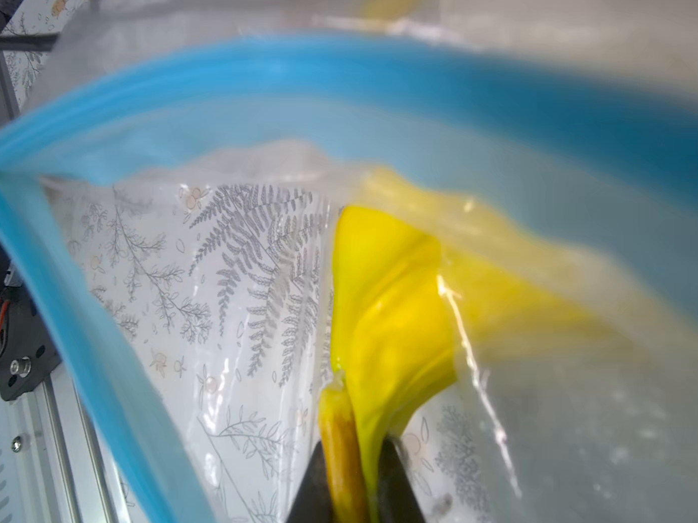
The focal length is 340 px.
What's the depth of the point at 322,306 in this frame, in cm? 16.5 centimeters
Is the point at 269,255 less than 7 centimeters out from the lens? nope
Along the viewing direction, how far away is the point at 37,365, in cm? 23.1 centimeters
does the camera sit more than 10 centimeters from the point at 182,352 yep
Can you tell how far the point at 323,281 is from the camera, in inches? 6.6 inches
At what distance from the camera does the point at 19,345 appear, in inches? 9.5 inches
